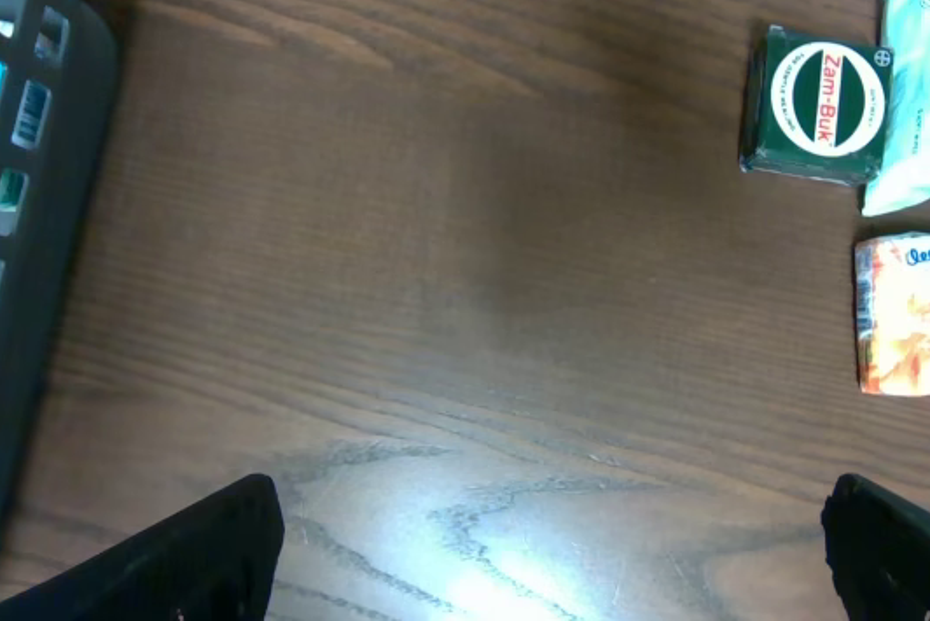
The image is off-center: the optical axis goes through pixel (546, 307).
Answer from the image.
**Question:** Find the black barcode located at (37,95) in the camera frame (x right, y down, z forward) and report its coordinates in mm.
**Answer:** (-207, -86, 228)

